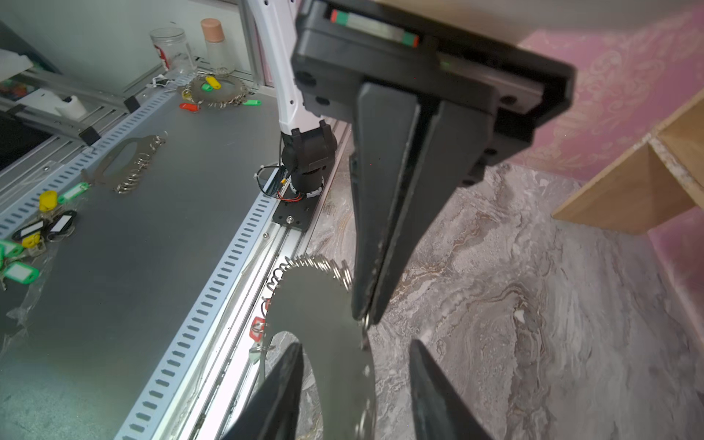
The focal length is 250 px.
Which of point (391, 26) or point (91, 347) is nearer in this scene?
point (391, 26)

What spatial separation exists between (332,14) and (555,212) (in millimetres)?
660

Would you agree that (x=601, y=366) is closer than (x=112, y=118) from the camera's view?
Yes

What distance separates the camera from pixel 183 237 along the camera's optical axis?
0.433 meters

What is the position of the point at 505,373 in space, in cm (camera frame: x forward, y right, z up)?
(37.5, 23.0, -22.6)

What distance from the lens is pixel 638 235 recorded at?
0.555 meters

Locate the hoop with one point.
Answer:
[316, 301]

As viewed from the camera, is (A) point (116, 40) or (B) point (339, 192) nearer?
(B) point (339, 192)

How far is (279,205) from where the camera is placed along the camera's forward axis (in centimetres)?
48.5

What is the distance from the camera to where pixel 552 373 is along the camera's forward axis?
38.1 cm

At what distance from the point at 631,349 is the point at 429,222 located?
0.586 metres

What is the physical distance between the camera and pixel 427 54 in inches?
3.22

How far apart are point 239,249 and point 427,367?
421 millimetres

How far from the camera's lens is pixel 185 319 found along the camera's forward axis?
364 millimetres

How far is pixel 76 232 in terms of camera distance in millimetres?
417

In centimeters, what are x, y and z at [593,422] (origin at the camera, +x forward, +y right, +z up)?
(35.2, 34.2, -27.9)

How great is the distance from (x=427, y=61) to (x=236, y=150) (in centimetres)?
56.7

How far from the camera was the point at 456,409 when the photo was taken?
0.062 m
